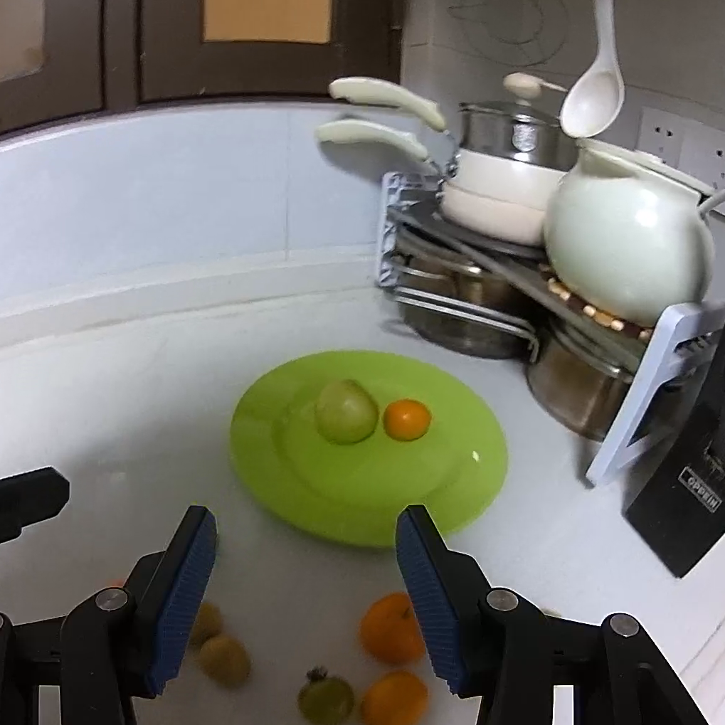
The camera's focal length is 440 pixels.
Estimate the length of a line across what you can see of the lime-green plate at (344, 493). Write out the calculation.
Physical size: about 21.4 cm
Opposite edges: (230, 431), (506, 465)
Size in the image = sqrt((506 - 230)^2 + (465 - 431)^2) = 278 px
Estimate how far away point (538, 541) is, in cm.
27.3
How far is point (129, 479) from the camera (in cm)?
31.4
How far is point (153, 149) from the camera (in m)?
0.414
